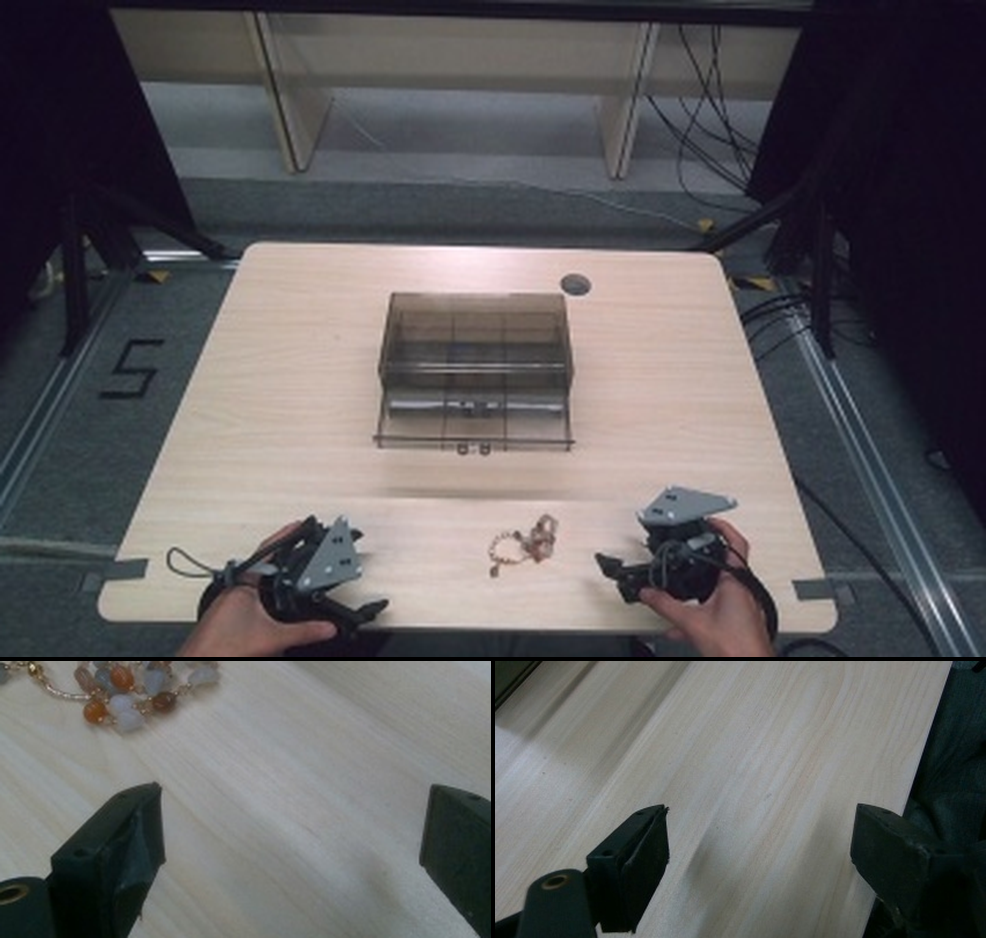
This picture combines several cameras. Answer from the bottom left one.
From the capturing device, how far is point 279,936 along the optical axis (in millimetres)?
118

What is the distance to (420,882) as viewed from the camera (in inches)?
4.75

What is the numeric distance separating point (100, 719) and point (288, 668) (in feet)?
0.255

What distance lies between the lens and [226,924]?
12.0 cm

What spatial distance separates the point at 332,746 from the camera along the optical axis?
0.461 feet

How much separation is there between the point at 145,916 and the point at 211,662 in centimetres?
10.1

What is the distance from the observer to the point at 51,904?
64 mm

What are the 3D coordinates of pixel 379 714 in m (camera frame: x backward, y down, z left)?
(-0.145, -0.033, -0.052)

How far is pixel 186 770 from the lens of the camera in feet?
0.459

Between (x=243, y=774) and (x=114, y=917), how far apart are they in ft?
0.257

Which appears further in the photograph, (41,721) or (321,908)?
(41,721)

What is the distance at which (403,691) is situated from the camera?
5.82 inches

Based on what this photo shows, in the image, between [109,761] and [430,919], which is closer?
[430,919]

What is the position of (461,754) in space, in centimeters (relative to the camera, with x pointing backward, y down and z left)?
(-13.6, -1.6, -8.0)

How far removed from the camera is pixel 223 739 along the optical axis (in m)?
0.144

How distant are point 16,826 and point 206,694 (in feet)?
0.276

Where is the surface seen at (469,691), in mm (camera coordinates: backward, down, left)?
(-146, -43, -89)

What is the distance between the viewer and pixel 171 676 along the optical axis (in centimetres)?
15.5

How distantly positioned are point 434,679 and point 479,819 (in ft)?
0.317

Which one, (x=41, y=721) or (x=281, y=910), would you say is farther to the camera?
(x=41, y=721)
